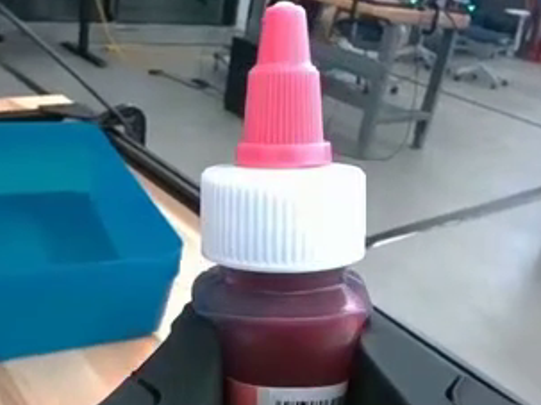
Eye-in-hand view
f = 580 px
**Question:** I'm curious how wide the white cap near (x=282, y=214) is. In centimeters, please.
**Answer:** About 1.5 centimeters

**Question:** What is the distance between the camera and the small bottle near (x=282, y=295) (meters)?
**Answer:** About 0.088 meters

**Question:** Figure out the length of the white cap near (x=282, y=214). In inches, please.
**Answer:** About 1.0 inches

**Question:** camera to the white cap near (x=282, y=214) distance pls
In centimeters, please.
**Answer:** About 8.4 centimeters

